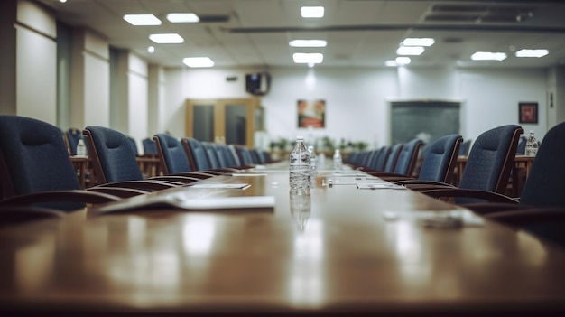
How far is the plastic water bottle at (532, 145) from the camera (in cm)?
520.7
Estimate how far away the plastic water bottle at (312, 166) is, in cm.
298.0
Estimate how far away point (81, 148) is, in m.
6.160
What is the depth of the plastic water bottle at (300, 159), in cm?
205.9
